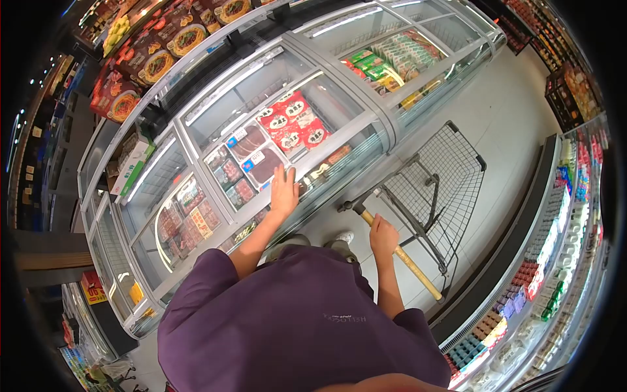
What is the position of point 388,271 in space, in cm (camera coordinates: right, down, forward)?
(21.8, 22.6, 51.3)

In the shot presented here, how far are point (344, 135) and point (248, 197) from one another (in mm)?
567

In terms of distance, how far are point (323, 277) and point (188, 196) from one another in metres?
1.029

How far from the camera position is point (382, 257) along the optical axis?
1.734ft

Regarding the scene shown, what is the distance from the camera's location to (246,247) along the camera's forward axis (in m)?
0.462

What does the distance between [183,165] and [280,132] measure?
0.630 m

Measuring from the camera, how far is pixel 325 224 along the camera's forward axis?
4.900ft

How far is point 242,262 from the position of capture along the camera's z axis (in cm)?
43.5

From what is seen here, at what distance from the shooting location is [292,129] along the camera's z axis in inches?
42.18

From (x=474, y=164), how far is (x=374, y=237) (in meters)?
0.911

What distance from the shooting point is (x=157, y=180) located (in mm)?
923

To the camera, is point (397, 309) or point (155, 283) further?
point (155, 283)

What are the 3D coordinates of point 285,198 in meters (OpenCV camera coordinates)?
(-0.079, 0.017, 0.582)

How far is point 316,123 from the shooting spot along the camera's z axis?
1089 millimetres

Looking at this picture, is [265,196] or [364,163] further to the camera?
[364,163]

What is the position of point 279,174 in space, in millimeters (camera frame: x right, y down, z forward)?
(-106, -56, 631)

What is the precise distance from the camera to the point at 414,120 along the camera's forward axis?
81.2 centimetres

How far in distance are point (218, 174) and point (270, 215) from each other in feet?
2.044

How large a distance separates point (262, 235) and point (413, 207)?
0.949 meters

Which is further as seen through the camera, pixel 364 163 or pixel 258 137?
pixel 258 137

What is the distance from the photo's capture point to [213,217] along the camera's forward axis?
989 millimetres
